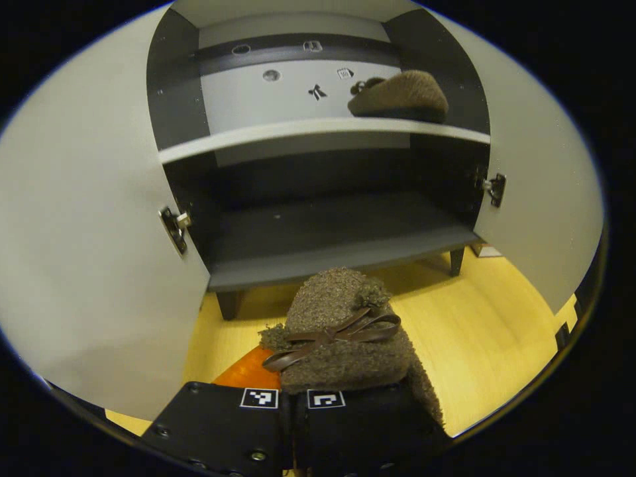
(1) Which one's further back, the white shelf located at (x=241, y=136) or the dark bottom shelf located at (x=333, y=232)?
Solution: the dark bottom shelf
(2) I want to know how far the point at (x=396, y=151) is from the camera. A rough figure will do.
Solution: about 46 centimetres
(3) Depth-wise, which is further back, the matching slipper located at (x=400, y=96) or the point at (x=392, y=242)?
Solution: the point at (x=392, y=242)
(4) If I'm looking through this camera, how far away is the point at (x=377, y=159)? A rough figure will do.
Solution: about 47 centimetres
